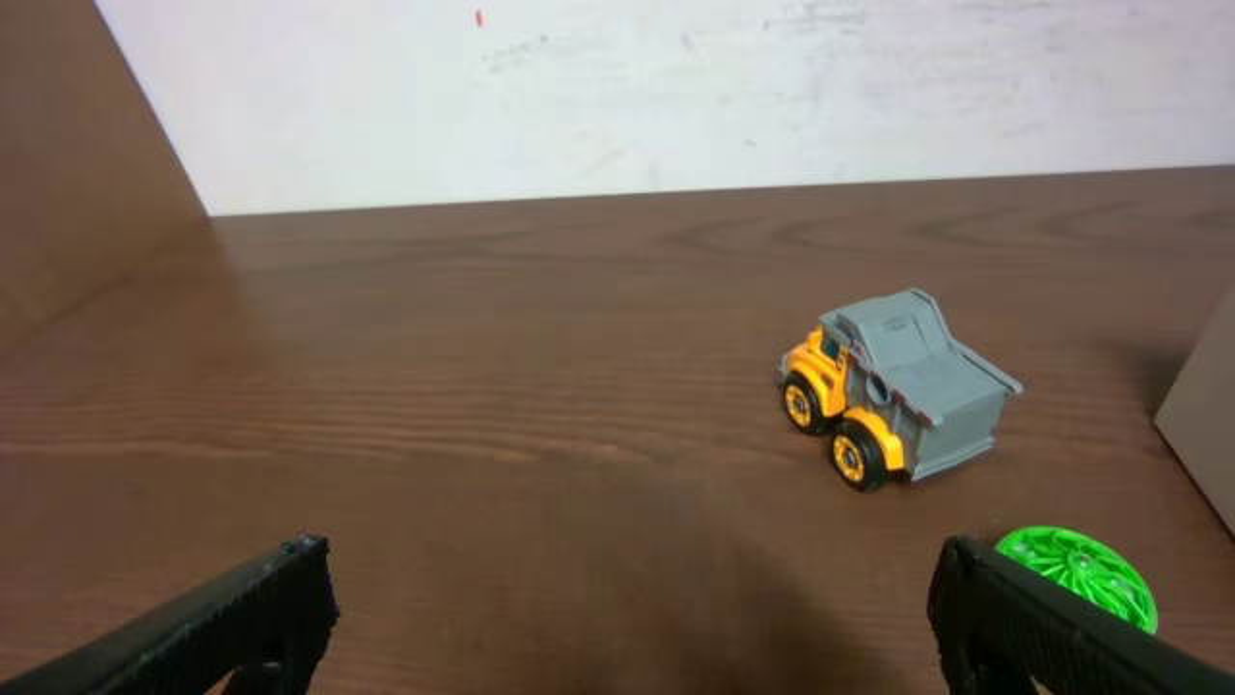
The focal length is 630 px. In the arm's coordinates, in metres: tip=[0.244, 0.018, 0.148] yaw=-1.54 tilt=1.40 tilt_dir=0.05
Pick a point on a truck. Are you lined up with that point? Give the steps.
Truck: at (890, 389)
Going straight down, the gripper lands: below the image
Gap right in the image ≈ 0.107 m
Gap up in the image ≈ 0.150 m
Image right, in the arm's axes = (cos(yaw), sin(yaw)) = (cos(-1.54), sin(-1.54)) = (0.031, -1.000)
Image up, in the arm's axes = (-sin(yaw), cos(yaw)) = (1.000, 0.031)
Move = gap right · image right + gap up · image up = 0.107 · (0.031, -1.000) + 0.150 · (1.000, 0.031) = (0.153, -0.102) m
Target = tip + move = (0.244, 0.018) + (0.153, -0.102) = (0.397, -0.084) m
Length of the move = √(0.153² + (-0.102)²) = 0.184 m
Lined up (within 0.02 m)? 0.184 ≥ 0.02, so no
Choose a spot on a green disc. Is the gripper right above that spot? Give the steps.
Green disc: at (1062, 553)
Going straight down, the gripper lands: below the image
Gap right in the image ≈ 0.158 m
Gap up in the image ≈ 0.090 m
Image right, in the arm's axes = (cos(yaw), sin(yaw)) = (cos(-1.54), sin(-1.54)) = (0.031, -1.000)
Image up, in the arm's axes = (-sin(yaw), cos(yaw)) = (1.000, 0.031)
Move = gap right · image right + gap up · image up = 0.158 · (0.031, -1.000) + 0.090 · (1.000, 0.031) = (0.095, -0.155) m
Target = tip + move = (0.244, 0.018) + (0.095, -0.155) = (0.339, -0.137) m
Length of the move = √(0.095² + (-0.155)²) = 0.182 m
Lined up (within 0.02 m)? 0.182 ≥ 0.02, so no
